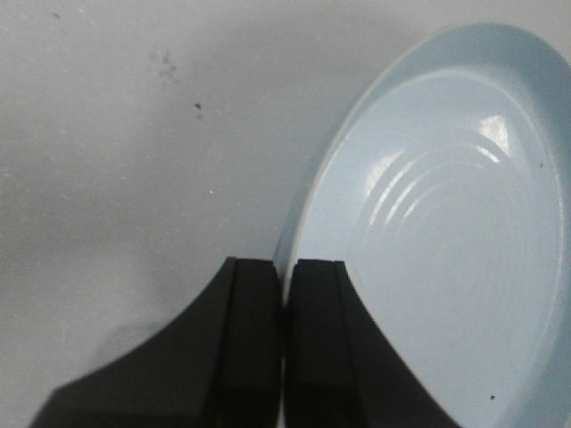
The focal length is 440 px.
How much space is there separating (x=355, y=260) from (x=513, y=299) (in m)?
0.09

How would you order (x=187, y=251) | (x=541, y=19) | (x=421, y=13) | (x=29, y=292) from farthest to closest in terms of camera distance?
(x=541, y=19) > (x=421, y=13) > (x=187, y=251) > (x=29, y=292)

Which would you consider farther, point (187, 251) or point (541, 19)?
point (541, 19)

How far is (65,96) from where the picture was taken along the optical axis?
0.14m

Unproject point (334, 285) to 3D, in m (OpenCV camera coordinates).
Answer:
(0.011, 0.021, 0.103)

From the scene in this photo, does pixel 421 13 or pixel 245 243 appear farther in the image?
pixel 421 13

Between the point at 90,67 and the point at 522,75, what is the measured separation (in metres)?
0.16

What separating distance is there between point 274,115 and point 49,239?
9.0 cm

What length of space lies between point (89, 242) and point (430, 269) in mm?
123

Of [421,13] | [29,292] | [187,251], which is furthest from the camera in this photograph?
[421,13]

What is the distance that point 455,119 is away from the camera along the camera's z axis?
0.552ft

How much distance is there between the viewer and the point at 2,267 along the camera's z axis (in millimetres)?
136

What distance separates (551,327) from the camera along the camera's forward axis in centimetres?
20.9

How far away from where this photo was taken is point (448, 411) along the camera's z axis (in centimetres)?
18.3

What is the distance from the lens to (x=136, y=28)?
0.15 meters

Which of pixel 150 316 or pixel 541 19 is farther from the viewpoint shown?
pixel 541 19

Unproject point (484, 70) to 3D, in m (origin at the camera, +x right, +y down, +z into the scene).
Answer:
(0.076, -0.047, 0.169)

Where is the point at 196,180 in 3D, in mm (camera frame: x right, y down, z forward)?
(-33, -5, 160)

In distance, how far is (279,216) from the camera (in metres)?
0.17

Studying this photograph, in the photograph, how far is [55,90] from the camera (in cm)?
14.1

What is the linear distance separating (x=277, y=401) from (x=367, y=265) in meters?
0.09

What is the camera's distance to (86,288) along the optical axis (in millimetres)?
146

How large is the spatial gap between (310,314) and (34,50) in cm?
11.9
